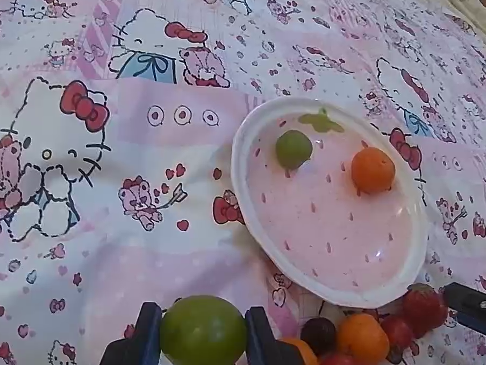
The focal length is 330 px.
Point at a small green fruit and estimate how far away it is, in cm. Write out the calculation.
Pixel: (292, 148)
Opposite edges: (280, 135), (303, 162)
Size in pixels = √((303 - 280)² + (162 - 135)²) = 35 px
True size ≈ 3.0 cm
Distance = focal length · true size / size in pixels = 330 · 3.0 / 35 = 28.3 cm
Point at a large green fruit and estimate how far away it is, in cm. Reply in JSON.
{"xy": [202, 336], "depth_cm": 10.4}
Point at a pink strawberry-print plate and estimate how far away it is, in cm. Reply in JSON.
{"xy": [334, 230], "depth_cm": 26.6}
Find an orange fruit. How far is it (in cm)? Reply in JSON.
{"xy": [373, 169], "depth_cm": 26.5}
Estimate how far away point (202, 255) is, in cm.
21.5
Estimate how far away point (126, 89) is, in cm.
24.5
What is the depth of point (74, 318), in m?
0.177
